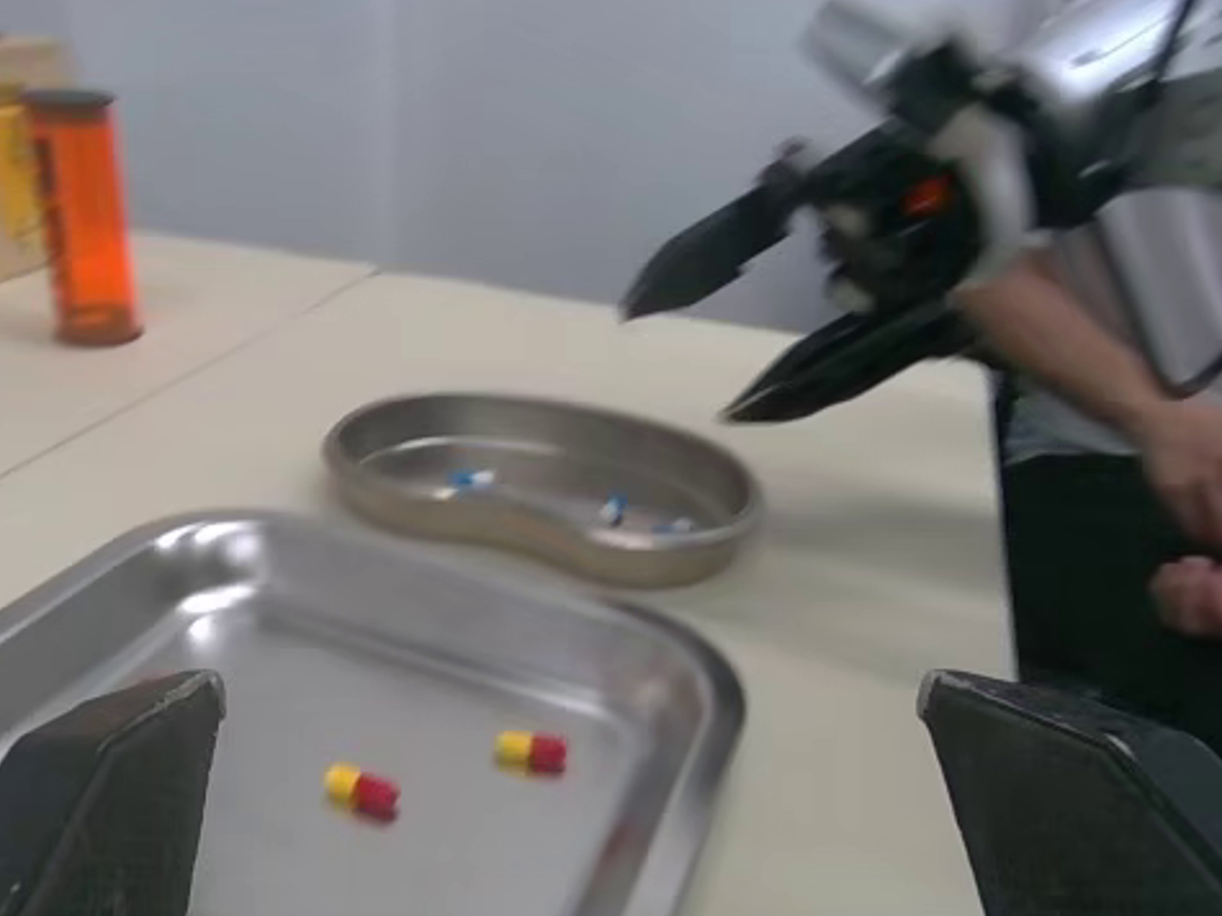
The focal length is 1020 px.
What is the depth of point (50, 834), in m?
0.07
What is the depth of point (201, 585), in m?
0.34
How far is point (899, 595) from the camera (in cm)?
37.6
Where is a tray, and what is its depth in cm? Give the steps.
Position in the image: (623, 503)
Endpoints: (336, 429), (753, 533)
Apparent span = √((753 - 336)² + (533 - 429)²) = 430 px
Real span ≈ 17.4 cm
Depth = focal length × real span / apparent span = 1020 × 17.4 / 430 = 41.3 cm
